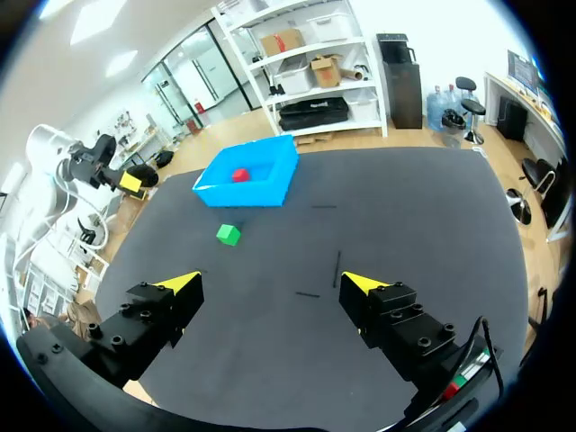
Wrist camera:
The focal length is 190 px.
**For this photo, is the surface at 308,79 or the surface at 130,104 closer to the camera?**
the surface at 308,79

**Depth of the surface at 138,121 from the viewer?**
11.1 ft

**What's the camera's distance to the surface at 305,255?**
1.0 ft

**how far away is the surface at 145,113 from the camera in this shot**
11.4 ft

**what is distance of the surface at 260,177 to the camera**
1.6 ft

**Estimate the distance between the camera and the surface at 379,79.**
3.8 ft

